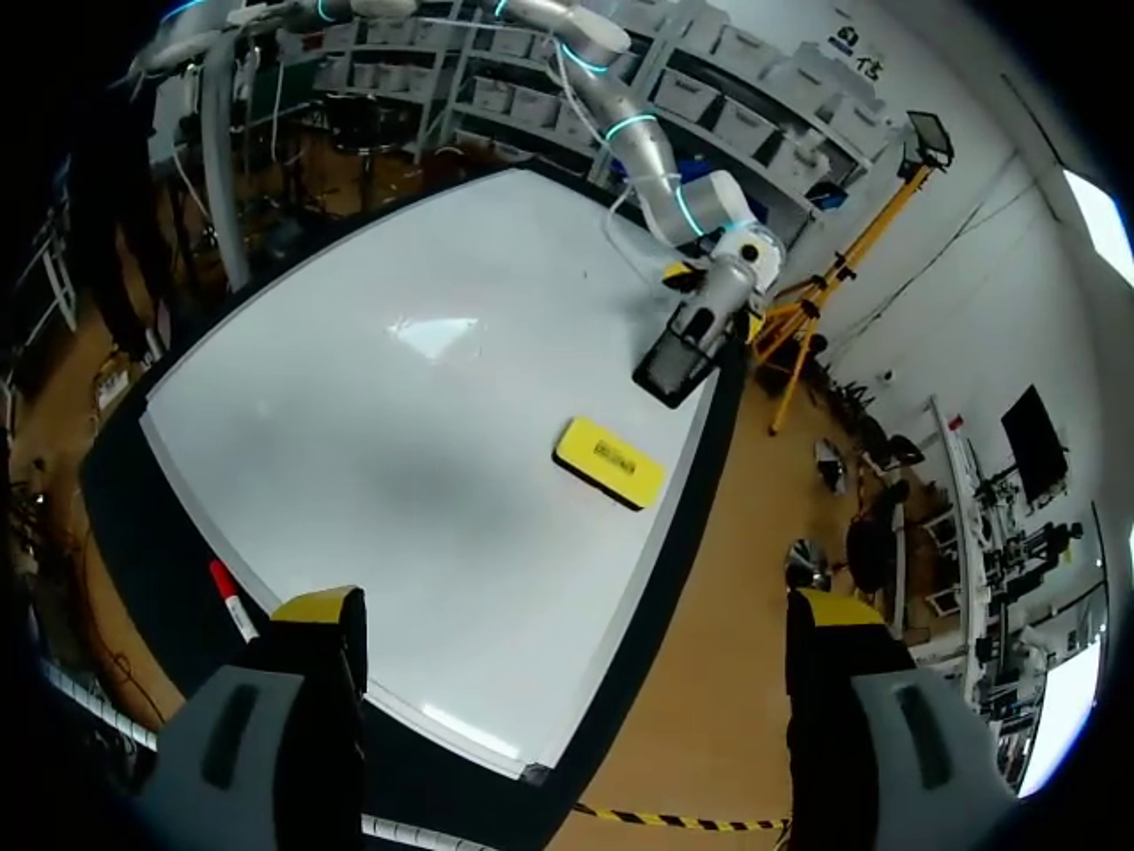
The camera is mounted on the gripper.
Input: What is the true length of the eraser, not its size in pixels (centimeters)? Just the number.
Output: 11.7
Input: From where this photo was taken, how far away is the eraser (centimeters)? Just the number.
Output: 36.6
